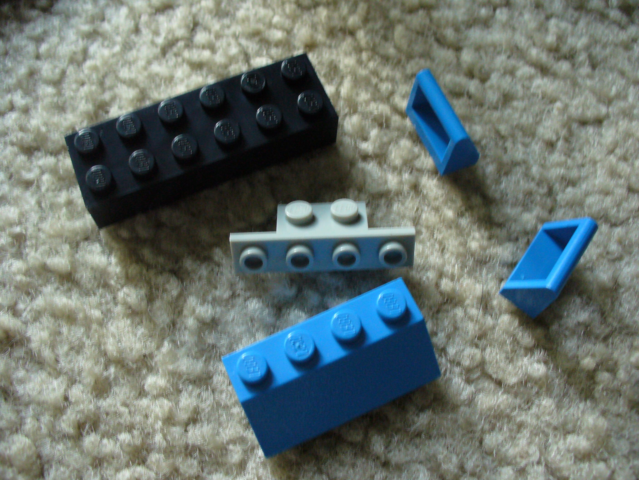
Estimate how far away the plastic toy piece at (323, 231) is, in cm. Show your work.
Opposite edges: (230, 238), (415, 232)
Actual span ~ 3.3 cm
Span in pixels = sqrt((415 - 230)**2 + (238 - 232)**2) = 185 px
Focal length ~ 680 px
Depth = focal length * actual span / span in pixels = 680 * 3.3 / 185 = 12.1 cm
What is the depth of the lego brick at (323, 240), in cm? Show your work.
Opposite edges: (229, 237), (415, 233)
Actual span ~ 3.3 cm
Span in pixels = sqrt((415 - 229)**2 + (237 - 233)**2) = 186 px
Depth = focal length * actual span / span in pixels = 680 * 3.3 / 186 = 12.1 cm
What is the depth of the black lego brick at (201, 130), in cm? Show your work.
Opposite edges: (78, 184), (326, 94)
Actual span ~ 5.0 cm
Span in pixels = sqrt((326 - 78)**2 + (184 - 94)**2) = 264 px
Depth = focal length * actual span / span in pixels = 680 * 5.0 / 264 = 12.9 cm
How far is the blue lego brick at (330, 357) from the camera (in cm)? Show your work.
Opposite edges: (243, 410), (427, 329)
Actual span ~ 3.3 cm
Span in pixels = sqrt((427 - 243)**2 + (410 - 329)**2) = 201 px
Depth = focal length * actual span / span in pixels = 680 * 3.3 / 201 = 11.2 cm
